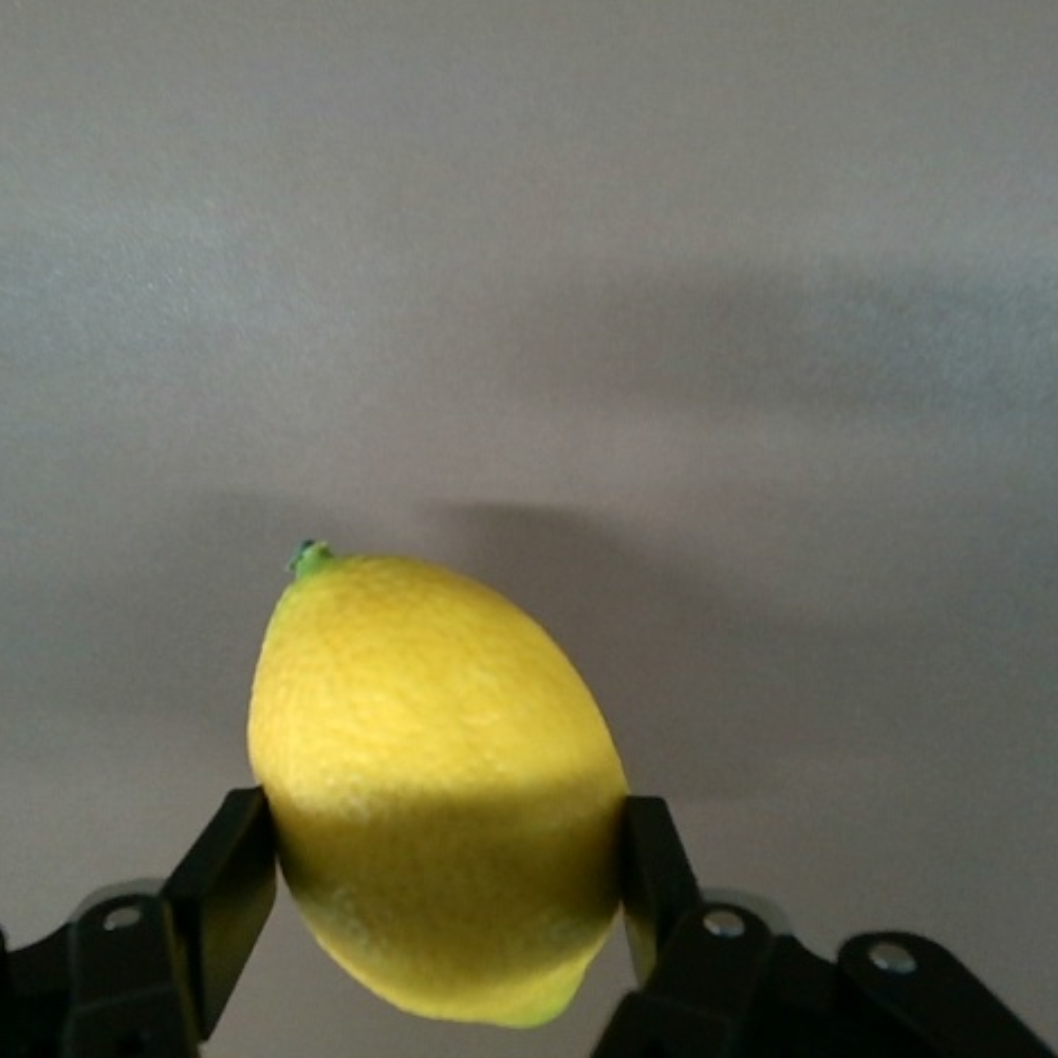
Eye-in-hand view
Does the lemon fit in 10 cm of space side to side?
yes
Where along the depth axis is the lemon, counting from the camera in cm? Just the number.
12.6
